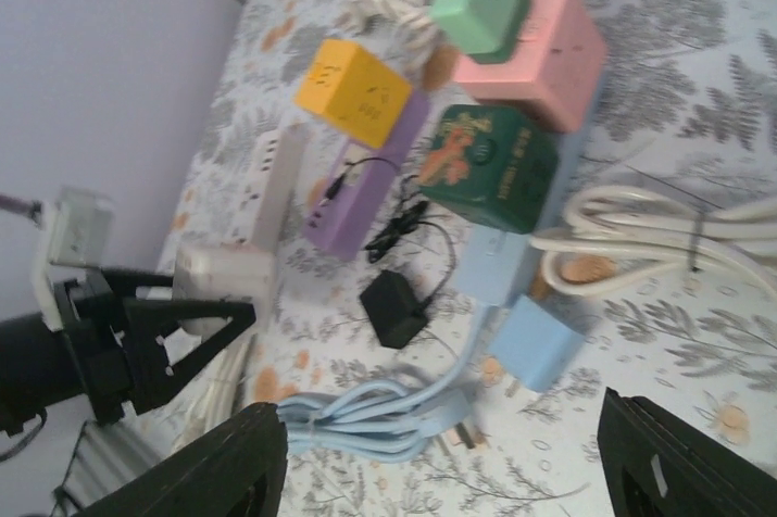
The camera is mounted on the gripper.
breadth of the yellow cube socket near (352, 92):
7.8 centimetres
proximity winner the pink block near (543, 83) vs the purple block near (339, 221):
the pink block
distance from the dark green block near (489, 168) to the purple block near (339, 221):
19.2 centimetres
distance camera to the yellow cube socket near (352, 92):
34.7 centimetres
